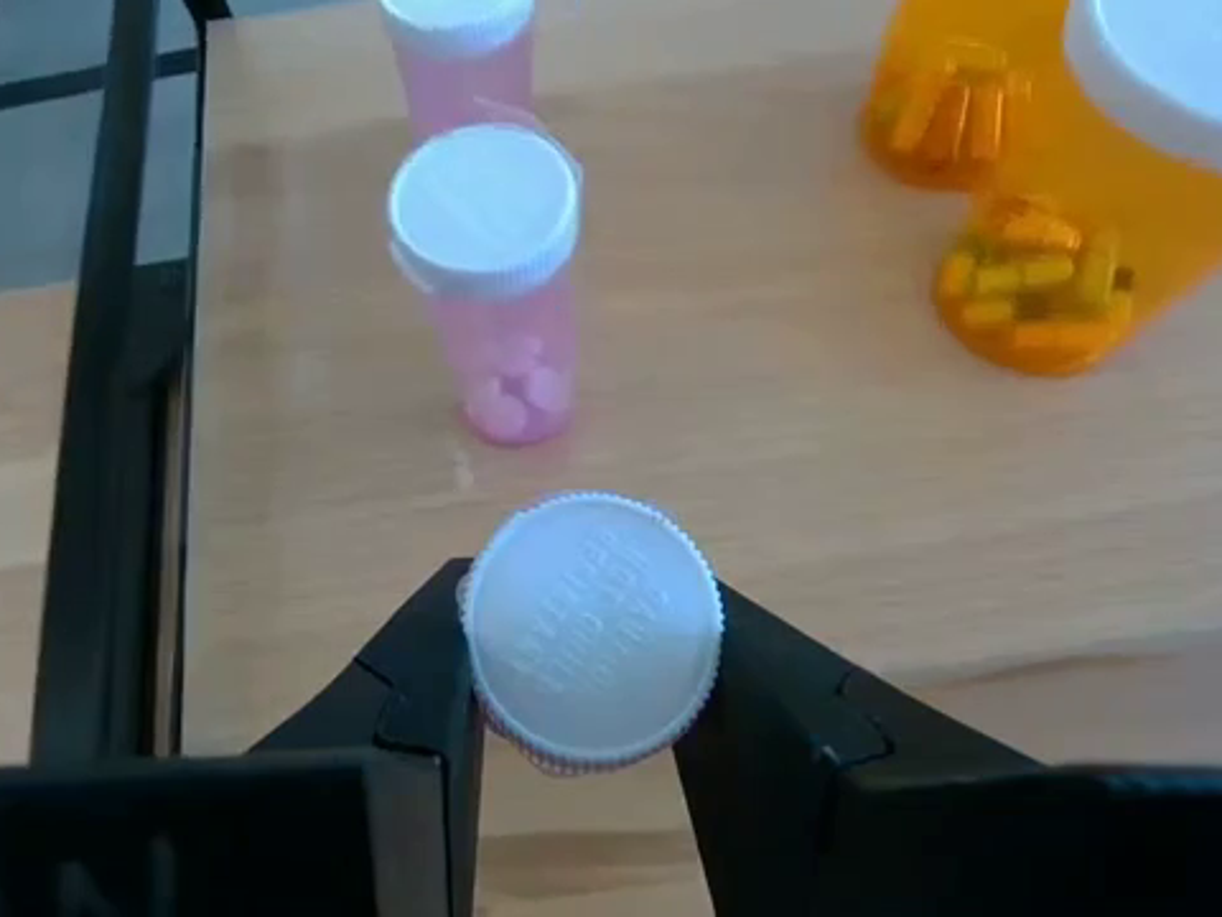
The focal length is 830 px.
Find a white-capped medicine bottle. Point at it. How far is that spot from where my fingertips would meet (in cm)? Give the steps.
Where the fingertips would meet: at (577, 611), depth ≈ 11.0 cm
White-capped medicine bottle: at (589, 632), depth ≈ 8.7 cm
Forward = object depth − fingertip depth = 8.7 − 11.0 = -2.3 cm
Right of the fingertips ≈ -0.1 cm
Down from the fingertips ≈ -0.2 cm
Total distance = √(forward² + right² + down²) = √((-2.3)² + (-0.1)² + (-0.2)²) = 2.3 cm
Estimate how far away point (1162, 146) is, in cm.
11.3
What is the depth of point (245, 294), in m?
0.195
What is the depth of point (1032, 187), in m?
0.160
